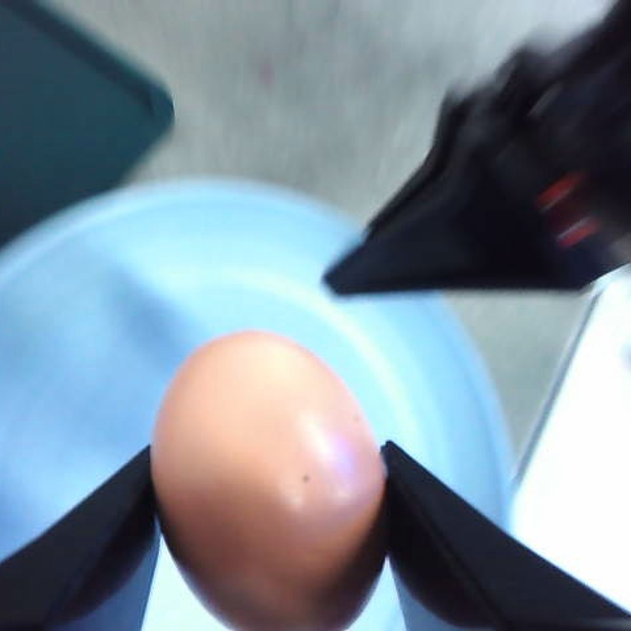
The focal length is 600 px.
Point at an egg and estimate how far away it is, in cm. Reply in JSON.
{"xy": [268, 472], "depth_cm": 8.3}
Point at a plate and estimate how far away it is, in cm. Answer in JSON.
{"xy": [25, 395], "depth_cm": 19.3}
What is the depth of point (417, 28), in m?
0.426
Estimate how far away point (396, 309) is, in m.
0.245
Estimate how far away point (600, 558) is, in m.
0.322
